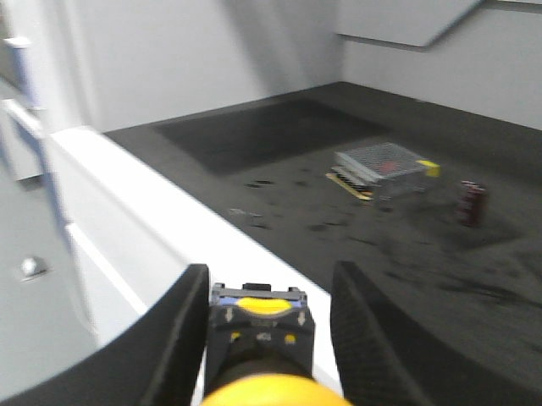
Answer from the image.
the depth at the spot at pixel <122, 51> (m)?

0.762

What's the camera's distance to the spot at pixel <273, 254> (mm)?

474

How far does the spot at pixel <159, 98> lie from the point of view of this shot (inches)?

33.2

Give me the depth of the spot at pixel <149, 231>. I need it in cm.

52.2

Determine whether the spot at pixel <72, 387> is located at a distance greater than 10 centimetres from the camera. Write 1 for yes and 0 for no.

0

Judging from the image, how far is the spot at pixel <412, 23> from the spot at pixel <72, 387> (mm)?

1067

